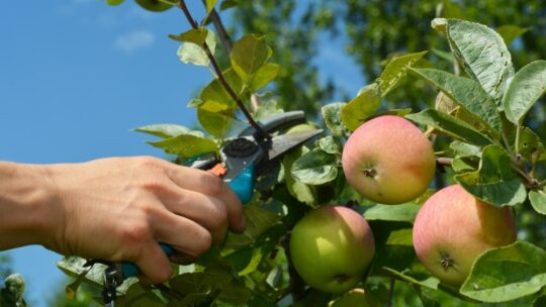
Input: What's the camera depth reading for the large green leaf at (464, 95)? Use mm.
Output: 866
Input: How far is the spot at pixel (185, 206) from me, looking through this camera? Use mm.
Output: 968
Input: Need depth of the apple at (458, 232) from the camera. Use mm.
Output: 875
Input: I want to know how far the spot at pixel (160, 198) is from the camera. Use mm.
Output: 963
